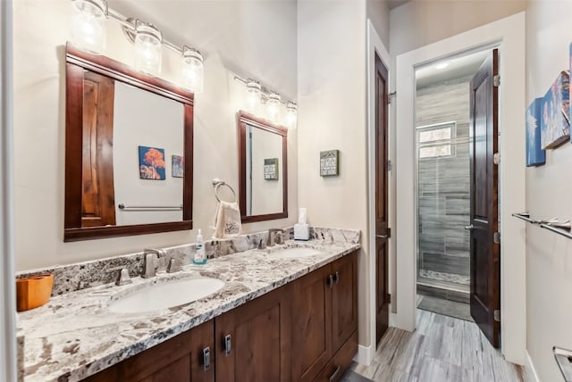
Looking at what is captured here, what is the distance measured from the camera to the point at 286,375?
122 cm

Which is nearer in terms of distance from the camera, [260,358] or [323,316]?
[260,358]

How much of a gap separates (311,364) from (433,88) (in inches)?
141

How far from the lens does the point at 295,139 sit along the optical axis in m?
2.33

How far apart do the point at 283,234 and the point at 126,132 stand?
131cm

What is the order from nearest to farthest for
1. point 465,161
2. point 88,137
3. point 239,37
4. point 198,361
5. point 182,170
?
point 198,361 < point 88,137 < point 182,170 < point 239,37 < point 465,161

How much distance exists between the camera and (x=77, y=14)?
39.4 inches

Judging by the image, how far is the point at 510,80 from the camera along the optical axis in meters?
1.97

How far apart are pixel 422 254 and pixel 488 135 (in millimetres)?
1903

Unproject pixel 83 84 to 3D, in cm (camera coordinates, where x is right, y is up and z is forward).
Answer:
(-83, 44, 105)

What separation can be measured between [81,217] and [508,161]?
107 inches

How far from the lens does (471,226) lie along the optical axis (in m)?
2.51

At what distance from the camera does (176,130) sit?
1393 millimetres

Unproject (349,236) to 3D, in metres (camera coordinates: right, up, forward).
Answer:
(0.49, -0.35, 2.02)

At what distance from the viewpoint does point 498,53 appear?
6.79 feet

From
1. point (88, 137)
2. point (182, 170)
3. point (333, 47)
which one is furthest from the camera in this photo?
point (333, 47)

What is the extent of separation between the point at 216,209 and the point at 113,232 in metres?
0.57

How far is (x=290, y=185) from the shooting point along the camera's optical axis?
2.26m

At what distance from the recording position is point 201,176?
60.1 inches

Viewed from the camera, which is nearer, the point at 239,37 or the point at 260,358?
the point at 260,358

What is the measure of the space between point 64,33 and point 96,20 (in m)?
0.13

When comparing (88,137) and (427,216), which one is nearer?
(88,137)

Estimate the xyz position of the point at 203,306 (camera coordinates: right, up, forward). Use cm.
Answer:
(-27, -38, 85)
